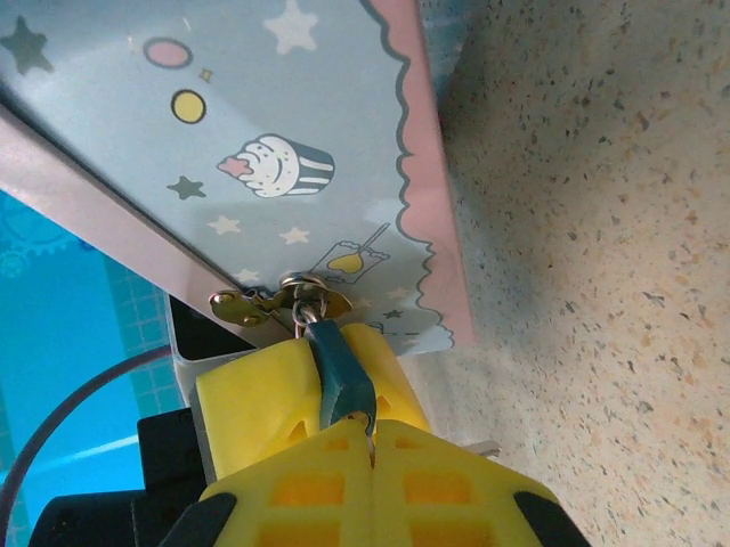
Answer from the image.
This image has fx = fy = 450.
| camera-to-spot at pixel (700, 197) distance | 3.6 inches |
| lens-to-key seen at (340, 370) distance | 3.7 inches |
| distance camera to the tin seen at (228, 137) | 2.9 inches |
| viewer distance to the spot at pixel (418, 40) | 2.5 inches |
